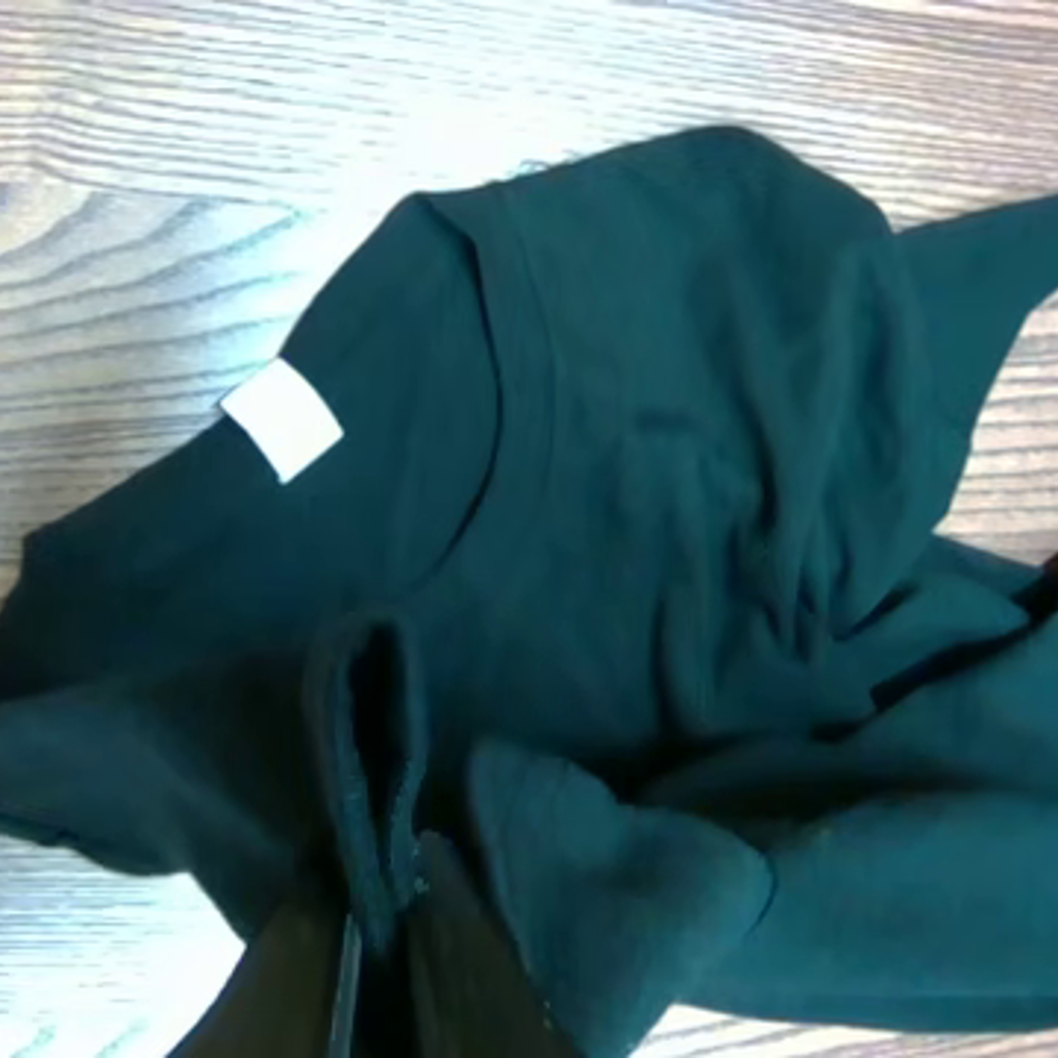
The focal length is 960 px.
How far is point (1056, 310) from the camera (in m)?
0.367
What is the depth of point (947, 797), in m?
0.334
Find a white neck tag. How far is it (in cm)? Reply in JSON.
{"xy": [283, 421], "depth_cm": 31.7}
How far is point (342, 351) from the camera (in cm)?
31.9
